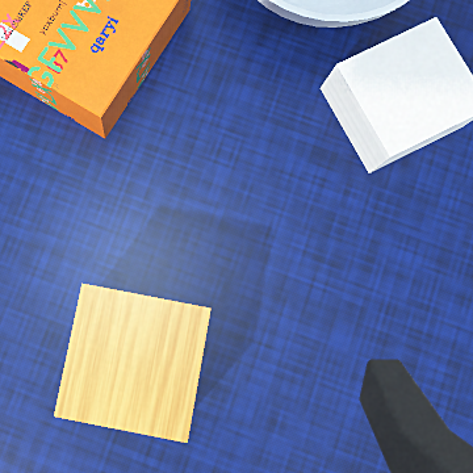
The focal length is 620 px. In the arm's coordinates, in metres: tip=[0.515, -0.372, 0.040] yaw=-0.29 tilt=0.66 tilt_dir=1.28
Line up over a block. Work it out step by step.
Block: at (133, 363)
Spot straight below the gripper: (125, 361)
Offset right in the picture: about 0.003 m
Offset up in the picture: about -0.001 m
Picture right, in the arm's axes = (cos(yaw), sin(yaw)) = (cos(-0.29), sin(-0.29)) = (0.958, -0.286)
Picture up, in the arm's axes = (-sin(yaw), cos(yaw)) = (0.286, 0.958)
Move = offset right * picture right + offset up * picture up = 0.003 * (0.958, -0.286) + (-0.001) * (0.286, 0.958) = (0.003, -0.002) m
New position = tip + move = (0.515, -0.372) + (0.003, -0.002) = (0.518, -0.374) m
Distance to move = sqrt(0.003^2 + (-0.002)^2) = 0.004 m
Lined up to begin with (within 0.02 m)? 0.004 < 0.02, so yes
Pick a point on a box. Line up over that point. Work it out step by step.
Box: at (75, 50)
Spot straight below the gripper: (125, 361)
Offset right in the picture: about -0.023 m
Offset up in the picture: about 0.128 m
Picture right, in the arm's axes = (cos(yaw), sin(yaw)) = (cos(-0.29), sin(-0.29)) = (0.958, -0.286)
Picture up, in the arm's axes = (-sin(yaw), cos(yaw)) = (0.286, 0.958)
Move = offset right * picture right + offset up * picture up = -0.023 * (0.958, -0.286) + 0.128 * (0.286, 0.958) = (0.015, 0.129) m
New position = tip + move = (0.515, -0.372) + (0.015, 0.129) = (0.530, -0.243) m
Distance to move = sqrt(0.015^2 + 0.129^2) = 0.130 m
Lined up to begin with (within 0.02 m)? 0.130 >= 0.02, so no
